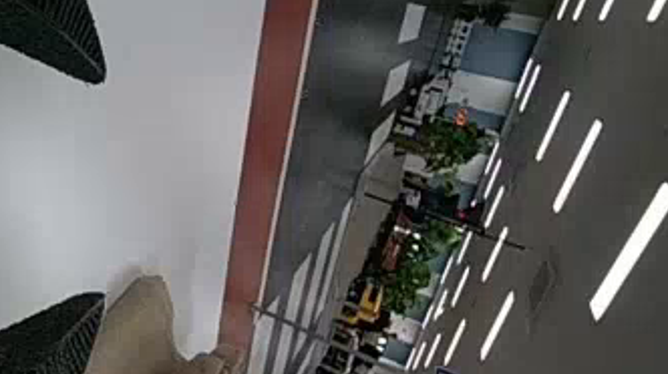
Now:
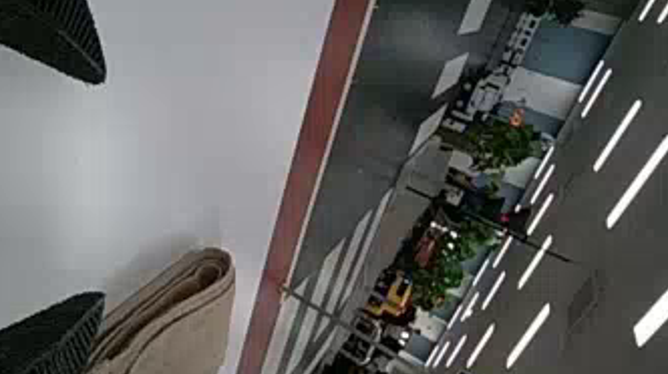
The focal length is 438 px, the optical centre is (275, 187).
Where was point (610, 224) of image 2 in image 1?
[557, 209]
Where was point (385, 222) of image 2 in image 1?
[349, 231]
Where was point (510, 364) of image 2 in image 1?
[484, 355]
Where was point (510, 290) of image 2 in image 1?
[475, 283]
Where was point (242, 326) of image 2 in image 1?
[210, 343]
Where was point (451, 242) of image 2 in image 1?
[415, 243]
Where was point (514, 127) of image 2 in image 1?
[460, 127]
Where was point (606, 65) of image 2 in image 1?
[535, 62]
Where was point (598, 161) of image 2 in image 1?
[539, 152]
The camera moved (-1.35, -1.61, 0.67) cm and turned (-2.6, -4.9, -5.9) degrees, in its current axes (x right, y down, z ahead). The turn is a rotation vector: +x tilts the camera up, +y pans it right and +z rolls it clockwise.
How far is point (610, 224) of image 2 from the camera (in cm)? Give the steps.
In image 1: (557, 209)
Lens distortion: small
With the camera's turn undone = (557, 209) rotated by (2.6, 4.9, 5.9) degrees = (609, 222)
Parallax in y = 222 - 224 = -2 px, too small to triangulate
Depth by eye: about 553.4 cm
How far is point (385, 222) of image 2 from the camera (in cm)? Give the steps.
In image 1: (349, 231)
Lens distortion: small
With the camera's turn undone = (349, 231) rotated by (2.6, 4.9, 5.9) degrees = (384, 221)
Parallax in x = 384 - 385 = -1 px, too small to triangulate
Depth by eye: about 707.4 cm
